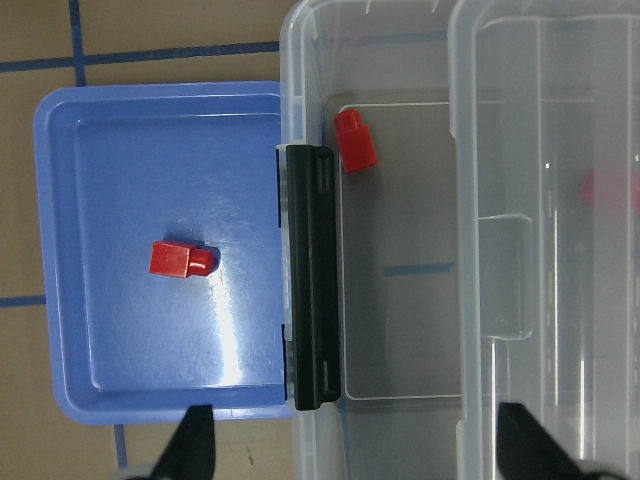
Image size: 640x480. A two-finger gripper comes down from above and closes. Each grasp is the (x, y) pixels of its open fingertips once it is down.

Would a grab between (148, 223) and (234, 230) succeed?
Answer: No

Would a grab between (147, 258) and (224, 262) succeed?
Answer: Yes

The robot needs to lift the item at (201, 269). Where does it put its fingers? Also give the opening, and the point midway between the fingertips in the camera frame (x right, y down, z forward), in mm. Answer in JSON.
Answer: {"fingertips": [[182, 284], [190, 233]], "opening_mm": 53, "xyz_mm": [-141, 20, 473]}

